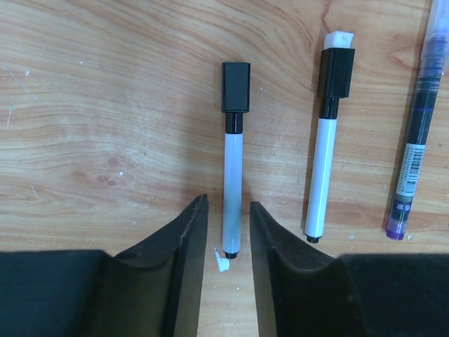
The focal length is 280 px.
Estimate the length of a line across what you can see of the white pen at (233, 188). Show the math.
Actual size: about 10.3 cm
Endpoints: (232, 258), (236, 62)
Apparent size = sqrt((236 - 232)^2 + (258 - 62)^2) = 196 px
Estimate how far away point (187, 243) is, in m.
0.085
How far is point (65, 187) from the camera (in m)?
0.143
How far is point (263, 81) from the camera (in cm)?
13.9
